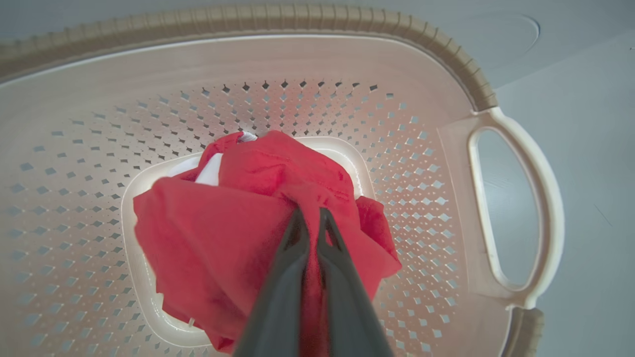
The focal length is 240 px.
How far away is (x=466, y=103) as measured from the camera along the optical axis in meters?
0.108

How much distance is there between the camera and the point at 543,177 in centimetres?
8.8

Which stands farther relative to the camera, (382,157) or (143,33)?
(382,157)

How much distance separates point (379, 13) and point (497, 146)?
0.930 feet

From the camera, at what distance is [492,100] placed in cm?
10.0

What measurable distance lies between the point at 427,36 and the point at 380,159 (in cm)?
7.8

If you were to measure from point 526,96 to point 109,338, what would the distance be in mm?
531

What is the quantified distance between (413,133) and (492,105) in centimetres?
4.2

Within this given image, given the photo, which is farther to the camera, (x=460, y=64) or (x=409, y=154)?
(x=409, y=154)

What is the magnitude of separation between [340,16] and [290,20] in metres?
0.024

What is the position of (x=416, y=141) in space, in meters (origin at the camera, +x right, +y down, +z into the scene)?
(0.056, -0.029, 0.138)

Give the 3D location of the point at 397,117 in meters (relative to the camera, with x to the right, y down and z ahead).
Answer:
(0.047, -0.044, 0.142)

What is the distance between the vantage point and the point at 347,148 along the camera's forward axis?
0.194 metres

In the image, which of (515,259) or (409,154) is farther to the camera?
(515,259)

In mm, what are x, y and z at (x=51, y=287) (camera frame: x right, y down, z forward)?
(-181, 65, 156)

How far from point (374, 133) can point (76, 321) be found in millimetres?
245

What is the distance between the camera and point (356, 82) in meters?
0.145

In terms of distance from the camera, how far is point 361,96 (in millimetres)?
152

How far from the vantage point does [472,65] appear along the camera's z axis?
0.102 metres

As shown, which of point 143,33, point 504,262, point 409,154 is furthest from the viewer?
point 504,262

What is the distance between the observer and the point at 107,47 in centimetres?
10.3

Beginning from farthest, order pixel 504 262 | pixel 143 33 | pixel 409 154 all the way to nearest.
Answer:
pixel 504 262
pixel 409 154
pixel 143 33

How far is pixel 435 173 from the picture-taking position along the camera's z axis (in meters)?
0.132
